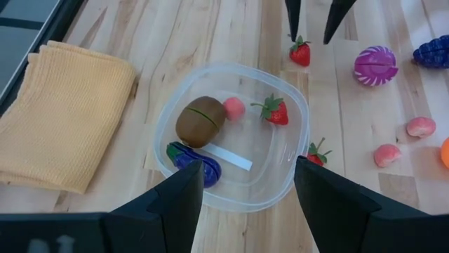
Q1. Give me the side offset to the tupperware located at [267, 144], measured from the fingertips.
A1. 43 mm right

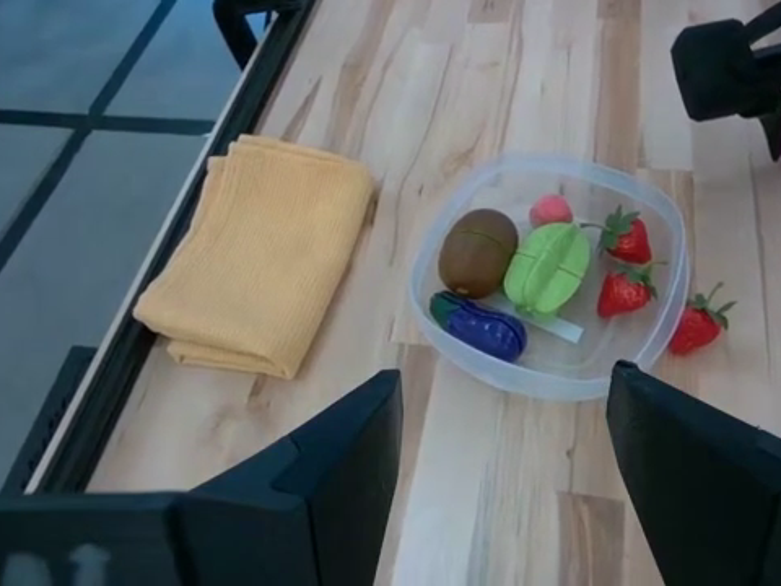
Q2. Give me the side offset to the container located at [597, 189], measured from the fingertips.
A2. 95 mm right

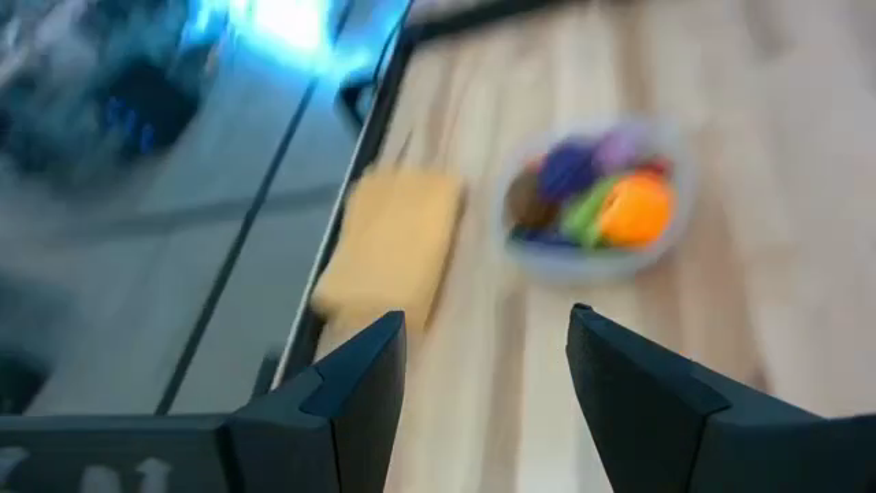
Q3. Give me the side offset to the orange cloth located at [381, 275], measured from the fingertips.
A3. 74 mm left

